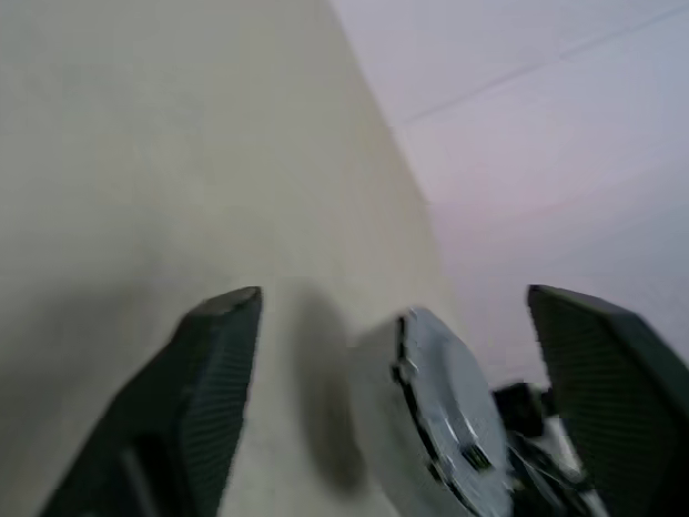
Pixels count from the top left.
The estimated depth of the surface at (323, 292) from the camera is 242 millimetres.
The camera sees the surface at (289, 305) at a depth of 203 millimetres.
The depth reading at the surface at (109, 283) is 119 millimetres.
